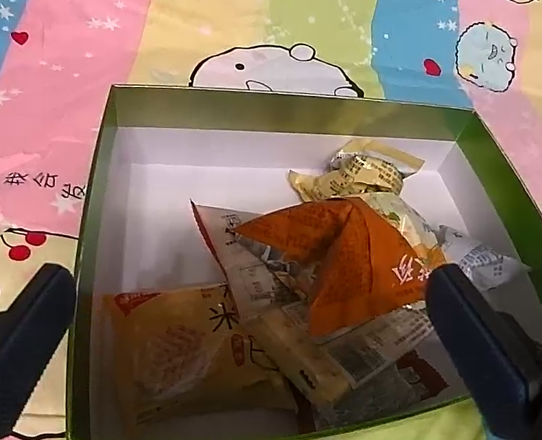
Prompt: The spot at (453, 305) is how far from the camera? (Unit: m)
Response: 0.097 m

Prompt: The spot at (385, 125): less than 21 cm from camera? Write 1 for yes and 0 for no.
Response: 0

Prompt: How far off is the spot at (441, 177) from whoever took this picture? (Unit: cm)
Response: 34.4 cm

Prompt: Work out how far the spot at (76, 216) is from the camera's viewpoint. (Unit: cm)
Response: 25.3 cm

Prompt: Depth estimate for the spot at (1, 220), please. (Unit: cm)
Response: 22.8 cm

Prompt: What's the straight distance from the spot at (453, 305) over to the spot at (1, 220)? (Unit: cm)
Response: 25.3 cm

